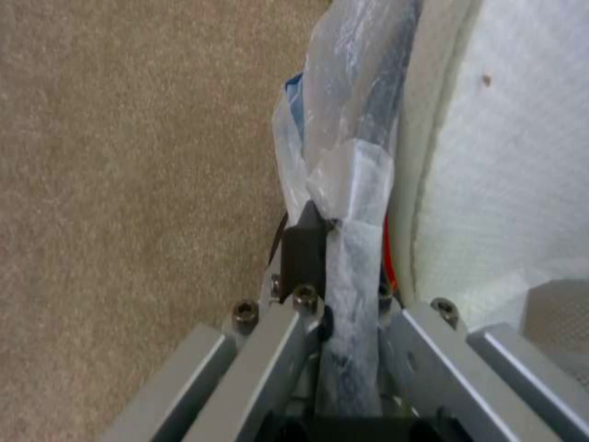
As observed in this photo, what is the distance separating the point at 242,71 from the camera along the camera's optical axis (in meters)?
0.410

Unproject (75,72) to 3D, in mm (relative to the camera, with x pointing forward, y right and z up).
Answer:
(346, -257, 134)

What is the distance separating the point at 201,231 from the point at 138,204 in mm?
77

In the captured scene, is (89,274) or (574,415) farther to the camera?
(89,274)

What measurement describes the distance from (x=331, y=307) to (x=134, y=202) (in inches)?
12.89

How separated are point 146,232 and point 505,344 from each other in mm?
361

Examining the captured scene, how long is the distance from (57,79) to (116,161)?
94 mm

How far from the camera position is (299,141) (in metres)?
0.150

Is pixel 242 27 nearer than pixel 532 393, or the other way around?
pixel 532 393

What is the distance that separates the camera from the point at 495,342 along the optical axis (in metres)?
0.077

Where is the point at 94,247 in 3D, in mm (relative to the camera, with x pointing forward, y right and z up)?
(337, -227, -20)

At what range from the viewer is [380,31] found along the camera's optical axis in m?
0.113

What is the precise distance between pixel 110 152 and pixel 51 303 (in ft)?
0.458

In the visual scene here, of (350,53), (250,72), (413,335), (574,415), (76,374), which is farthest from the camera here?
(250,72)

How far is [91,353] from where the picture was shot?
1.071 feet

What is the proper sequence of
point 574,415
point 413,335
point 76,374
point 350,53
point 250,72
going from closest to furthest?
point 574,415 → point 413,335 → point 350,53 → point 76,374 → point 250,72

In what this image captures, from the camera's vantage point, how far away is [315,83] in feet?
0.439

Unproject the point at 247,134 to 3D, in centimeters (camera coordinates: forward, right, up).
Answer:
(40.4, -6.2, 9.2)

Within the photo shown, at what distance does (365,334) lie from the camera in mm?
97

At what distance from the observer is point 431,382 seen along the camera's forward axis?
7.7 centimetres

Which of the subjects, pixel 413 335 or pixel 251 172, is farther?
pixel 251 172

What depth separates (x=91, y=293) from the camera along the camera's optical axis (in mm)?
332

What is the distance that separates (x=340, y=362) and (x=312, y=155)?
0.220 ft
